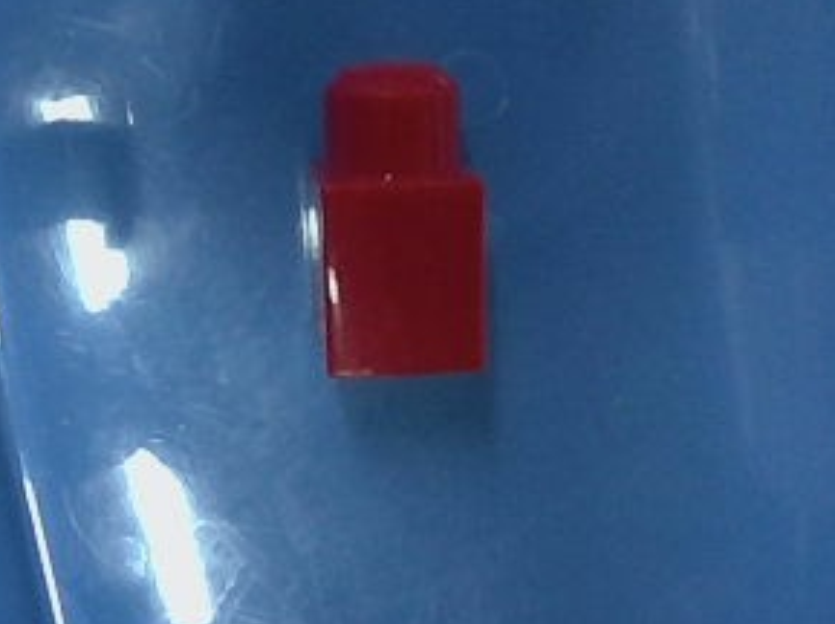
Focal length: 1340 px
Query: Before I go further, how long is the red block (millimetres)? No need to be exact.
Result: 61 millimetres.
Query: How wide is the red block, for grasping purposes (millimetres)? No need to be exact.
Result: 31 millimetres.
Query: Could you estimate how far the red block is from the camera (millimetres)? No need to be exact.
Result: 249 millimetres.
